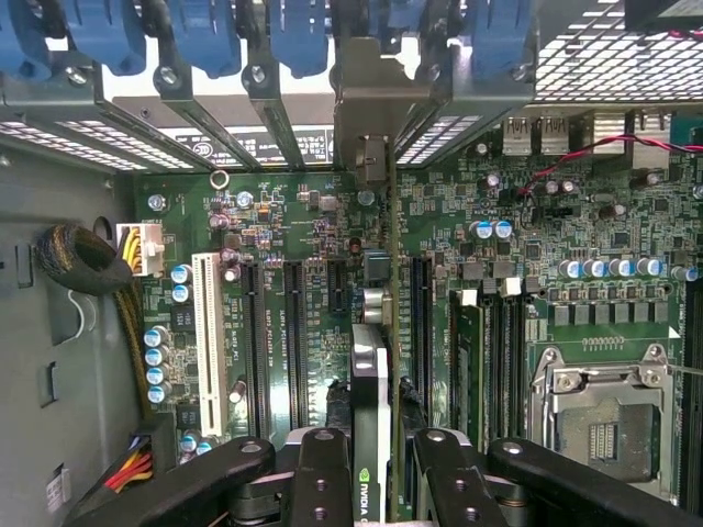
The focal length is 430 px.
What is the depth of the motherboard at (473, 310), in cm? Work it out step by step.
Actual size ≈ 27.6 cm
Opposite edges: (142, 282), (685, 328)
Size in pixels = sqrt((685 - 142)^2 + (328 - 282)^2) = 545 px
Distance from the camera = focal length * actual size / size in pixels = 430 * 27.6 / 545 = 21.8 cm
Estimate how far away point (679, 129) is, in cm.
20.7
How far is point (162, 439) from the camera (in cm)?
19.8
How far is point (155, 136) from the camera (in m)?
0.136
